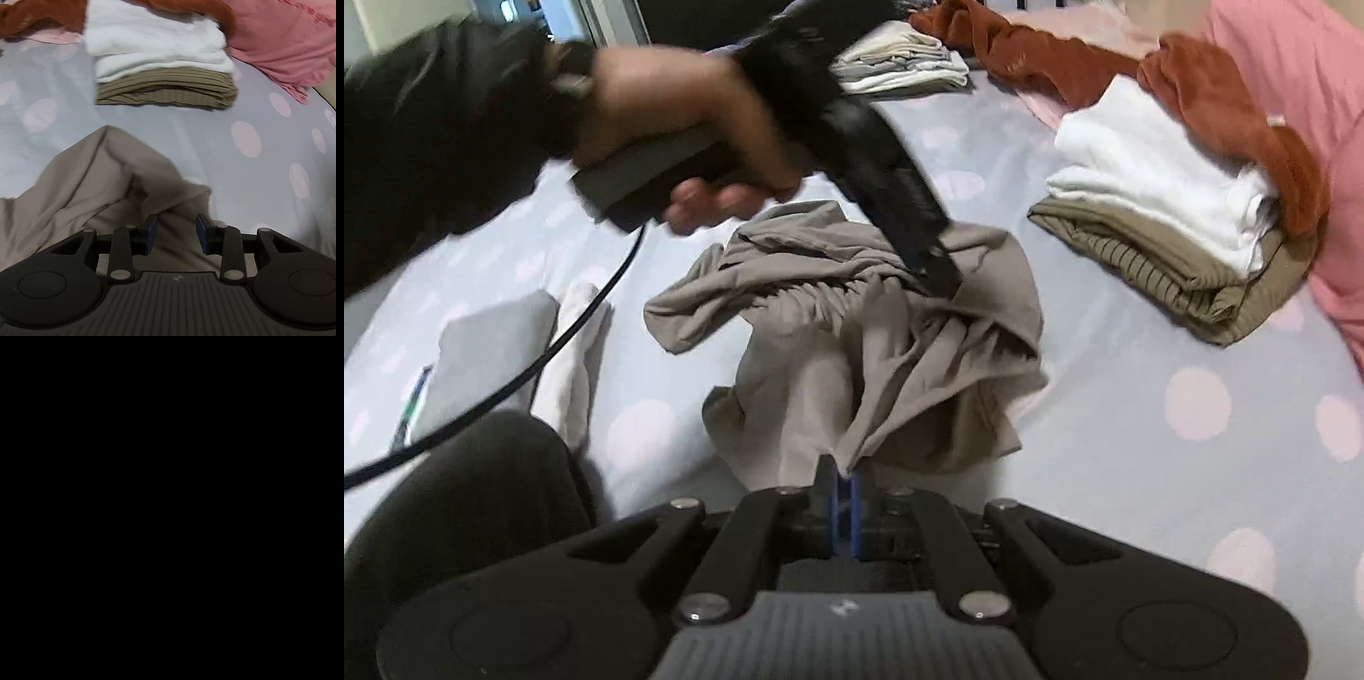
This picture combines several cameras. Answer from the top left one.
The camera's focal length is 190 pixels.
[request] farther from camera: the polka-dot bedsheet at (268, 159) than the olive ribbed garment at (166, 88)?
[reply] yes
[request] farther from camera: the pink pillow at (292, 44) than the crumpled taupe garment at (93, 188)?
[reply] yes
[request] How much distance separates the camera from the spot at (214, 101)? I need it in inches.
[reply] ~12.2 inches
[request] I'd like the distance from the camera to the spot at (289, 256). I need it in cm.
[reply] ~6.0 centimetres
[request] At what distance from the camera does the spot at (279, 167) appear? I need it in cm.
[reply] ~33.5 centimetres
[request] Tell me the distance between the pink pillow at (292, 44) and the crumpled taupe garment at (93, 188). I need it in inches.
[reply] ~19.9 inches
